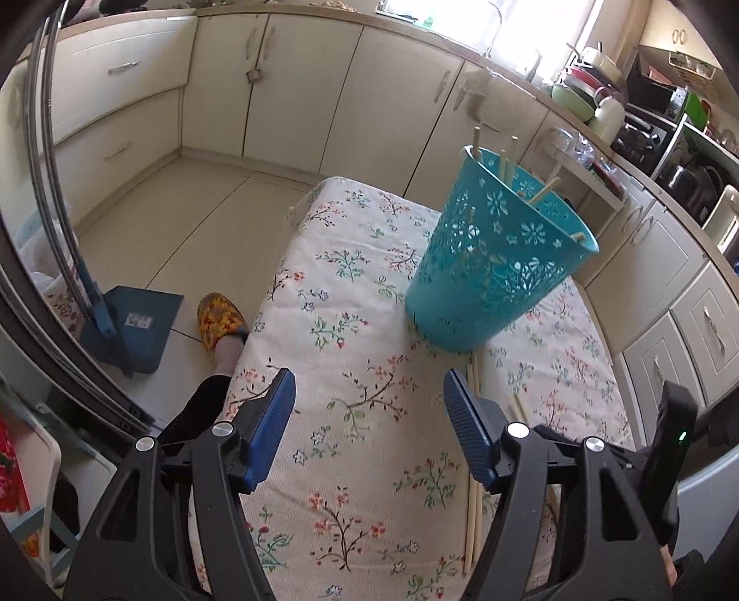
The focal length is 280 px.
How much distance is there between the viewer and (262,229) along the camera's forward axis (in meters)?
0.916

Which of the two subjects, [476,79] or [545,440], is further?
[476,79]

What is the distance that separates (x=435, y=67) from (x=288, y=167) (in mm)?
728

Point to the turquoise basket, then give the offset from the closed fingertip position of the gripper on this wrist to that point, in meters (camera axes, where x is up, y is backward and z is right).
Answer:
(494, 268), offset (0.057, -0.053, 0.089)

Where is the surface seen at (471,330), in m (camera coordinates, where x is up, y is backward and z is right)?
(-0.025, -0.233, 0.090)

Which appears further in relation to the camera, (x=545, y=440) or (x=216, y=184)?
(x=216, y=184)

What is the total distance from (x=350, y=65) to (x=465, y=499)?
1.149 metres

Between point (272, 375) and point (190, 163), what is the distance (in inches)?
53.64

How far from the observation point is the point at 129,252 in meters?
0.675

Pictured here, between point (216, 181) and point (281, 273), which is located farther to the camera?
point (216, 181)

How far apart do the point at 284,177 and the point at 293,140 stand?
0.626 feet

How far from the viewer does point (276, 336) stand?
0.700 feet

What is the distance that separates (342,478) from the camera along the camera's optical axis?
0.525 feet

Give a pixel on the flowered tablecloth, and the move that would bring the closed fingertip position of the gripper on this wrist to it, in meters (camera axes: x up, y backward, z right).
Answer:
(360, 324), offset (0.014, -0.119, -0.005)

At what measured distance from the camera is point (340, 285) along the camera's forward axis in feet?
0.883

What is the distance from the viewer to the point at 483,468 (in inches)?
2.73

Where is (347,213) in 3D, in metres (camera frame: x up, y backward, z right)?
(0.108, -0.344, -0.025)

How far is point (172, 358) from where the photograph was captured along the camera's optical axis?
0.551 m

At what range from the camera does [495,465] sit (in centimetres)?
6.5
